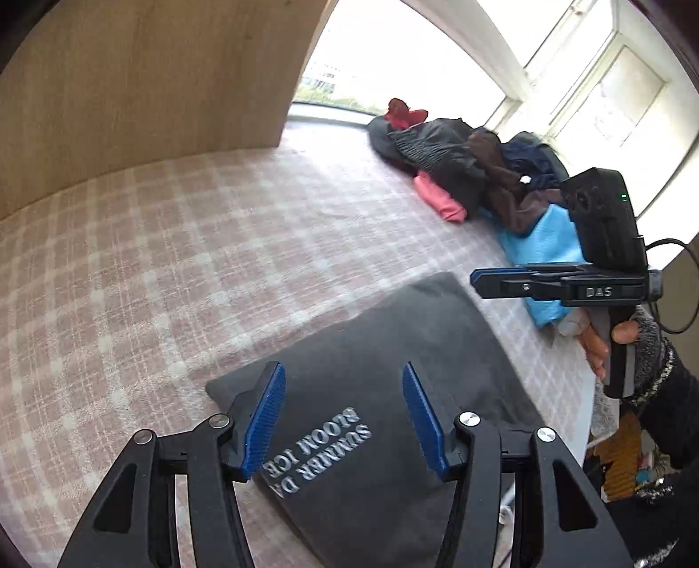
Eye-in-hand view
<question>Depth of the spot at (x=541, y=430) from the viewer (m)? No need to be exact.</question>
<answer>0.06 m</answer>
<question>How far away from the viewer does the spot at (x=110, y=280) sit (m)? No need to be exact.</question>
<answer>0.14 m</answer>
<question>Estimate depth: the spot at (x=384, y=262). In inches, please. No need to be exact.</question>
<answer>11 in</answer>
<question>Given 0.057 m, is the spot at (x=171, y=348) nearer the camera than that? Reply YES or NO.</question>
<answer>NO</answer>
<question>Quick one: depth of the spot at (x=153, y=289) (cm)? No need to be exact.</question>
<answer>15 cm</answer>
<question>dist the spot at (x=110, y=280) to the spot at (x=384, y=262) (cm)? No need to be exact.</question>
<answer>25 cm</answer>
